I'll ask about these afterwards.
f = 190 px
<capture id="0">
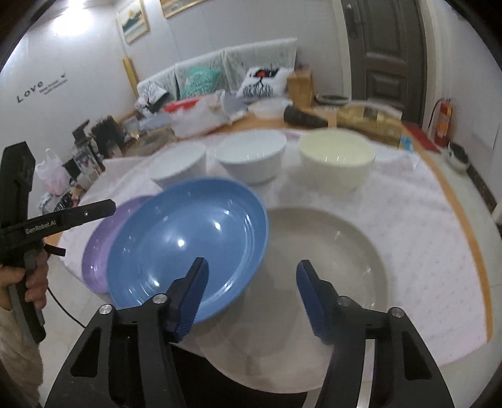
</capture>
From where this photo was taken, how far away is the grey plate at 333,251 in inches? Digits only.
7.8
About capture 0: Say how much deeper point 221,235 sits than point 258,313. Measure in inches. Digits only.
1.8
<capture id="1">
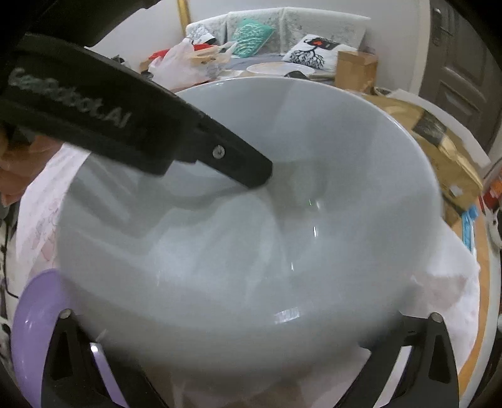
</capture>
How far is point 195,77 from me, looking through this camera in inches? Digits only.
12.1
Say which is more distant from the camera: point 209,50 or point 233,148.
point 209,50
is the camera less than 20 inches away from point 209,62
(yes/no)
Yes.
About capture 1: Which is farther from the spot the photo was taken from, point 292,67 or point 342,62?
point 342,62
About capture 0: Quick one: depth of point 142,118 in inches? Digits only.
70.9
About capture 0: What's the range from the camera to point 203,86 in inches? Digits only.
55.9
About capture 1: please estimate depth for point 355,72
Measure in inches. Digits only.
21.8
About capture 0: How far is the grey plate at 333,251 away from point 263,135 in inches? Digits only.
9.4
